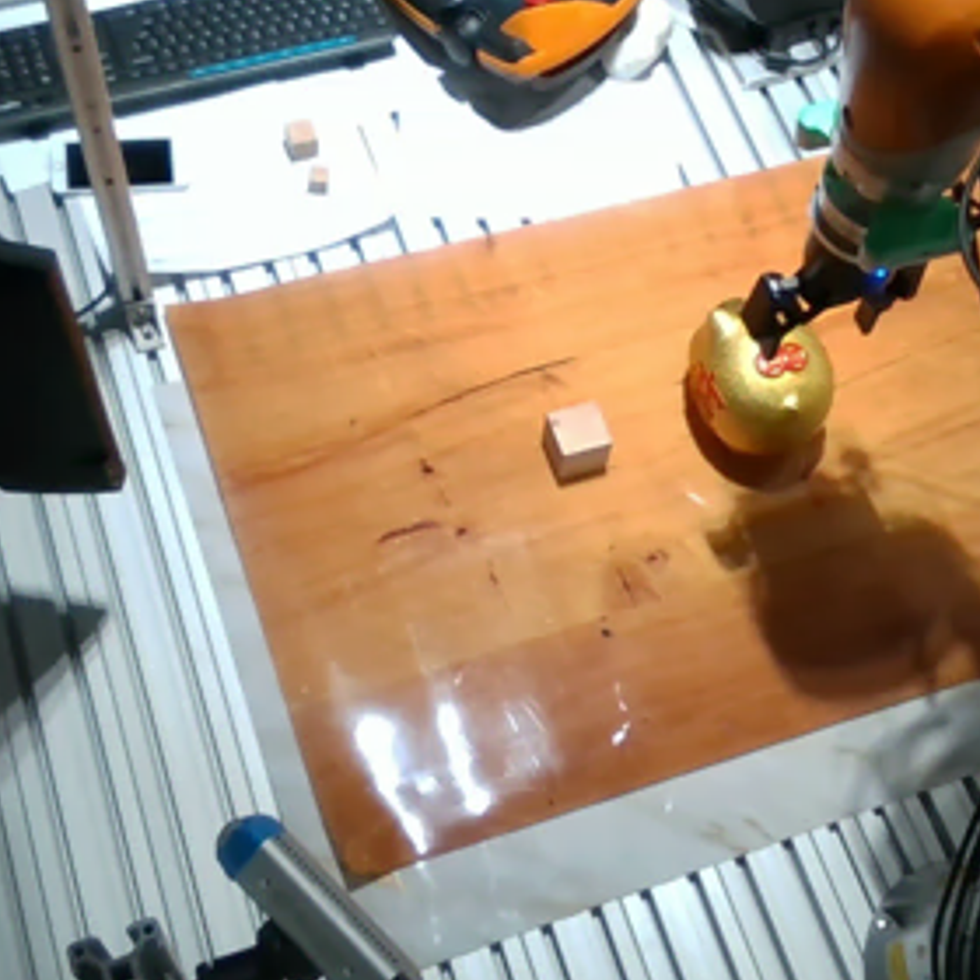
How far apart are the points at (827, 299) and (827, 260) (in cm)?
5.2
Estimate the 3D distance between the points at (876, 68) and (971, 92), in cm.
6.1
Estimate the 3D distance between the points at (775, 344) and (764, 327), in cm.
4.1
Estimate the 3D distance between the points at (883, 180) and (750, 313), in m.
0.213
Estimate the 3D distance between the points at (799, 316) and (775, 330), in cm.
2.5
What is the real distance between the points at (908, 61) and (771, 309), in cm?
29.9
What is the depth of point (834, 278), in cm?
121.3
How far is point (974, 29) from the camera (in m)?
0.951
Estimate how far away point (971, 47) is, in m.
0.958
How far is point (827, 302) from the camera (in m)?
1.252
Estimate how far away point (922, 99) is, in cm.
99.5
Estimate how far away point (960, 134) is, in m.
1.027
